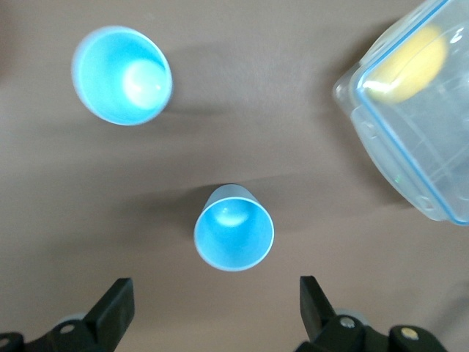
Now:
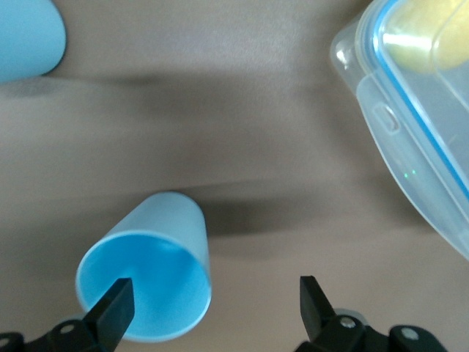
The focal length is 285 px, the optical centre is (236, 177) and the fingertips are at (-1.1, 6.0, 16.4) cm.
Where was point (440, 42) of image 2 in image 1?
[394, 88]
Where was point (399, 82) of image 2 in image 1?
[374, 111]
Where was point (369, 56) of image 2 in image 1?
[356, 96]
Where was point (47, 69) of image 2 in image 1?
[163, 108]
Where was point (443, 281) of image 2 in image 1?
[420, 242]
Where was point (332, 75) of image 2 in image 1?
[334, 106]
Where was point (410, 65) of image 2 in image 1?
[379, 101]
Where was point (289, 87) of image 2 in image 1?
[308, 114]
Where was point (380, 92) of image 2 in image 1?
[364, 116]
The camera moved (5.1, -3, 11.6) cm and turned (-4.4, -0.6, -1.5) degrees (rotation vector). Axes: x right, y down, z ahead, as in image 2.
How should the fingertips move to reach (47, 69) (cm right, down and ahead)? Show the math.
Match in image 1: (163, 108)
Lens distortion: small
With the camera's turn undone = (163, 108) rotated by (4.4, 0.6, 1.5) degrees = (167, 83)
Parallax in x = 167 - 47 = 120 px
Pixels from centre = 167 - 236 = -69 px
Depth = (focal length · move right - pixels from centre · move ahead) / parallax = (285 · 5.1 - (-69) · 11.6) / 120 = (1453.5 - (-800.4)) / 120 = 2253.9 / 120 = 18.8 cm
Right of the camera ≈ -12.7 cm
Down from the camera ≈ -7.2 cm
Offset = (right, down, depth) - fingertips = (-12.7, -7.2, 18.8) - (-1.1, 6.0, 16.4) = (-11.6, -13.2, 2.4) cm
Would the fingertips close on that exact spot? no
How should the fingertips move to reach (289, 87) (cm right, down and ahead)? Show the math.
Match in image 1: (308, 114)
Lens distortion: small
With the camera's turn undone = (308, 114) rotated by (4.4, 0.6, 1.5) degrees = (315, 92)
Parallax in x = 315 - 289 = 26 px
Pixels from centre = 315 - 236 = 79 px
Depth = (focal length · move right - pixels from centre · move ahead) / parallax = (285 · 5.1 - 79 · 11.6) / 26 = (1453.5 - 916.4) / 26 = 537.1 / 26 = 20.7 cm
Right of the camera = (x - centre x) · depth / focal length = (289 - 236) · 20.7 / 285 = 3.8 cm
Down from the camera = (y - centre y) · depth / focal length = (87 - 177) · 20.7 / 285 = -6.5 cm
Offset = (right, down, depth) - fingertips = (3.8, -6.5, 20.7) - (-1.1, 6.0, 16.4) = (4.9, -12.5, 4.3) cm
Would the fingertips close on that exact spot? no
